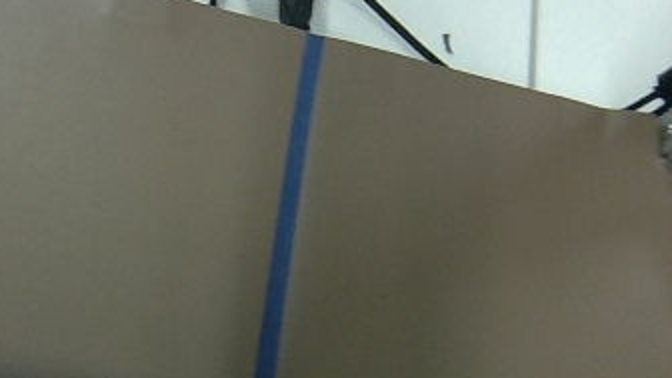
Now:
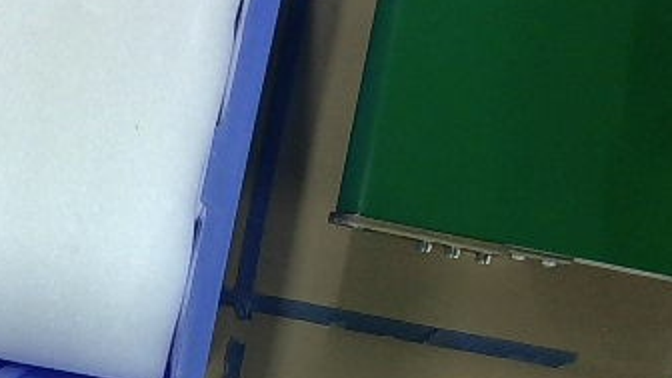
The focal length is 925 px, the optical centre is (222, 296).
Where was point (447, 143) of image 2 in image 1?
out of view
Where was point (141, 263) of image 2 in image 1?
out of view
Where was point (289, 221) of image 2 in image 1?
out of view
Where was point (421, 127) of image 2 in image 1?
out of view
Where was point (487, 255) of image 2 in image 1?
out of view
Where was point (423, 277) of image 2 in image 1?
out of view
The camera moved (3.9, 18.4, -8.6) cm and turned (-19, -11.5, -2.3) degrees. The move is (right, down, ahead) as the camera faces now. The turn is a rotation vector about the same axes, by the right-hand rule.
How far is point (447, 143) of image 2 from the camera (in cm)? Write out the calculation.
Same point in image 1: out of view, so can't triangulate
Depth ~ 42.4 cm
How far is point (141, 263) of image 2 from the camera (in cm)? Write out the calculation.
Same point in image 1: out of view, so can't triangulate
Depth ~ 46.2 cm
